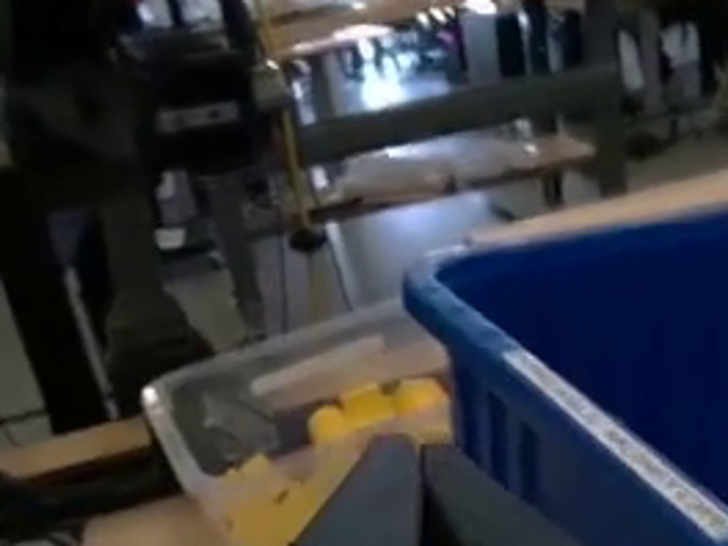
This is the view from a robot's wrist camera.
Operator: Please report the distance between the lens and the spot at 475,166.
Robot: About 113 in.
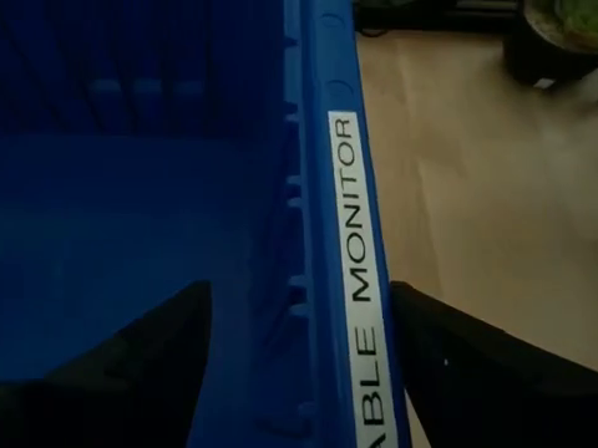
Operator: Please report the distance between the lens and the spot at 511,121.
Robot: About 17 in.
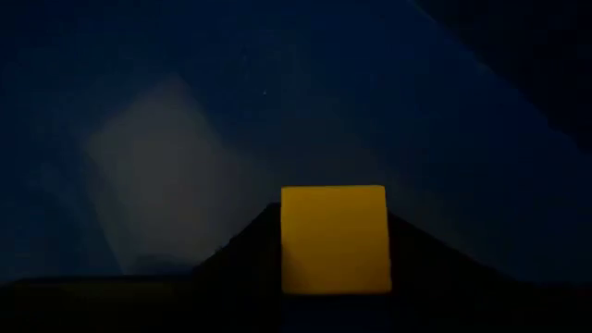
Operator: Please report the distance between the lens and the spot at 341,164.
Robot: About 4 in.
